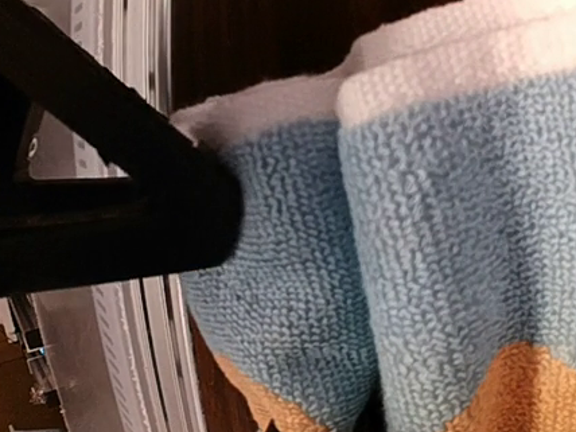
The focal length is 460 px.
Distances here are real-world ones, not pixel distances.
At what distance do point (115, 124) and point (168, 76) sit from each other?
10.1 cm

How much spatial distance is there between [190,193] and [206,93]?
76mm

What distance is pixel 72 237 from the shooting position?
0.213 ft

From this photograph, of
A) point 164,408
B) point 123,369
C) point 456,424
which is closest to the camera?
point 456,424

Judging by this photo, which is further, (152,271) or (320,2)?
(320,2)

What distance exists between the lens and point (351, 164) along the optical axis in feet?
0.209

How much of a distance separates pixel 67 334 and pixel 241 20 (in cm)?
38.8

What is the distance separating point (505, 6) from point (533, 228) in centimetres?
3.4

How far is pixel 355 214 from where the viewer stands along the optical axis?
6.6cm

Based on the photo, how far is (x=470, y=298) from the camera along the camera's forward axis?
6.1 centimetres

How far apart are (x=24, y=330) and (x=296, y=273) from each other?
0.680m

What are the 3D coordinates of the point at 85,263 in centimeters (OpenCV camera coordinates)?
(-3.2, 0.8, 6.7)

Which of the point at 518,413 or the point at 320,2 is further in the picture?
the point at 320,2

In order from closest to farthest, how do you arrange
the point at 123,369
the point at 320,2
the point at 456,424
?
the point at 456,424 < the point at 320,2 < the point at 123,369

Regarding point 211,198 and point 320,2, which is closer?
point 211,198

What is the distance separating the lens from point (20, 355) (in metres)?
2.162

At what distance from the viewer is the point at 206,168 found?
71 mm

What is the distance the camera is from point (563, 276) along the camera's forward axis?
0.059 meters

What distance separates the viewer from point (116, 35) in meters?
0.189

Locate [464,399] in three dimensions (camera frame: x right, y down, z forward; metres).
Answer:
(0.026, 0.028, 0.062)

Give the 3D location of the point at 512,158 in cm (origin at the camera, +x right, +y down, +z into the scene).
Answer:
(3.1, -0.8, 5.8)

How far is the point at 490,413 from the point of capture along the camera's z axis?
0.064m

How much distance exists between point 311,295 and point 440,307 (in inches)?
0.80
